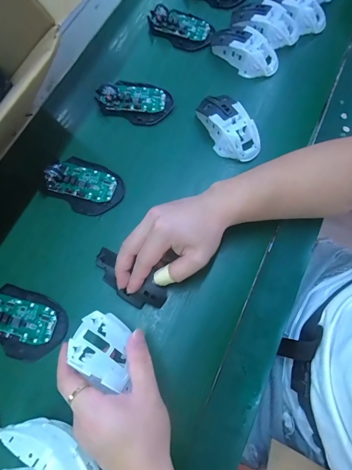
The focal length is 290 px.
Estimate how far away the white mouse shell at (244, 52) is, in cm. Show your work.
Edges: (220, 30), (274, 74)
True size ≈ 11.2 cm
Size in pixels = √((274 − 220)² + (74 − 30)²) = 70 px
Distance = focal length × true size / size in pixels = 290 × 11.2 / 70 = 46.4 cm
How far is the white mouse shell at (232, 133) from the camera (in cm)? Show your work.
Edges: (212, 96), (246, 162)
True size ≈ 10.9 cm
Size in pixels = √((246 − 212)² + (162 − 96)²) = 74 px
Distance = focal length × true size / size in pixels = 290 × 10.9 / 74 = 42.7 cm
